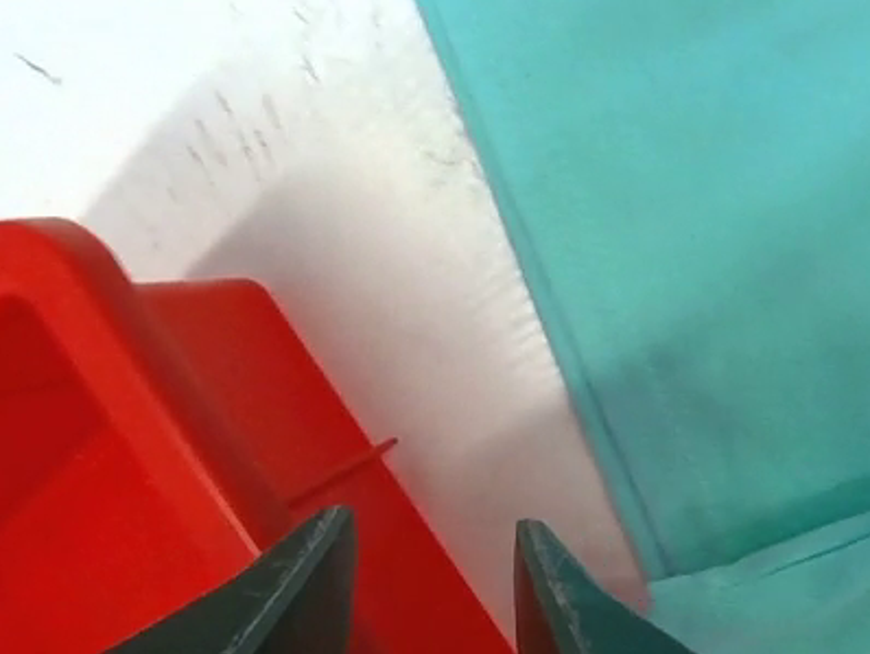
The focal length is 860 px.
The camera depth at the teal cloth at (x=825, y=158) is 16.8 cm.
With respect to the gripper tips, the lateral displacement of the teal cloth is 7.6 cm to the right.
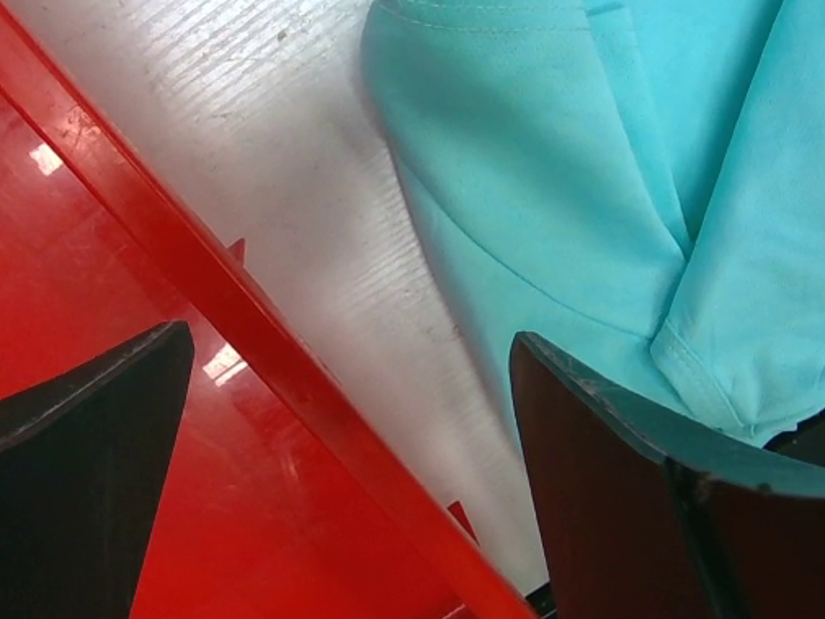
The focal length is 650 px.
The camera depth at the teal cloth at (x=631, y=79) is 23.7 cm.
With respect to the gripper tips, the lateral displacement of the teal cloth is 10.1 cm to the right.
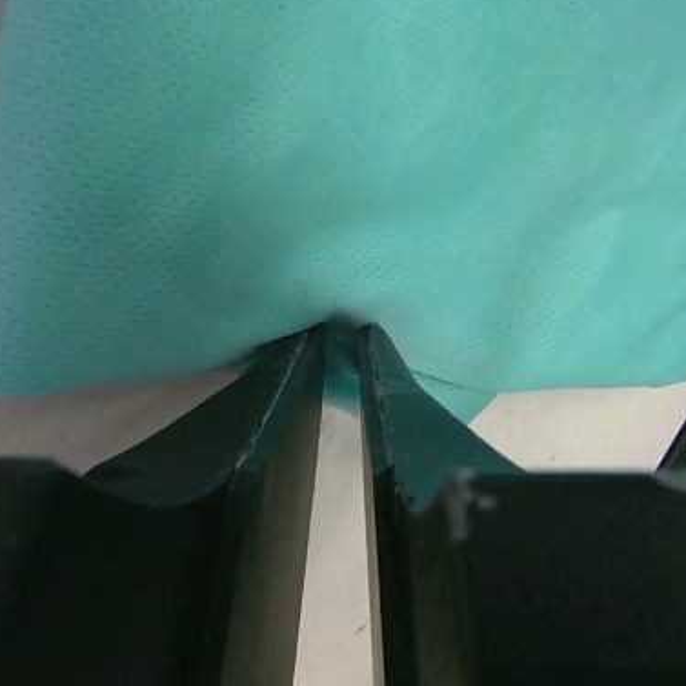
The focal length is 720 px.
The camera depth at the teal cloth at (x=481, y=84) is 14.5 cm.
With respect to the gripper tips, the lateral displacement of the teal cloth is 2.9 cm to the right.
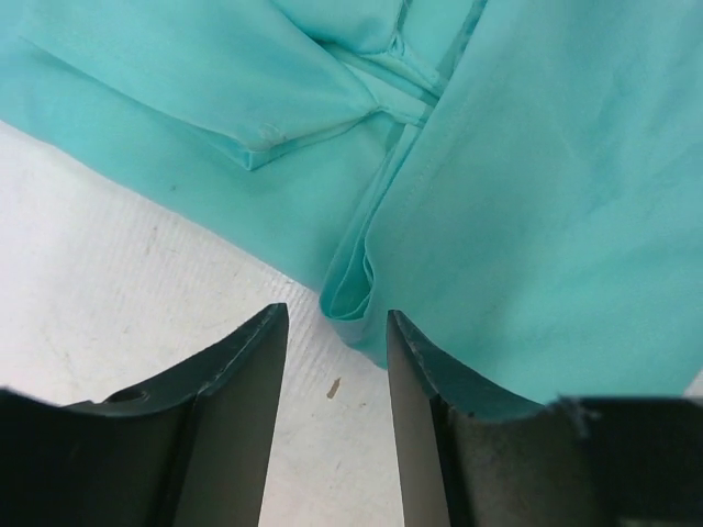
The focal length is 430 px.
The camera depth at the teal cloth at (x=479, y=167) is 19.7 cm.
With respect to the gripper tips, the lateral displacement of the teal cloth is 6.3 cm to the right.
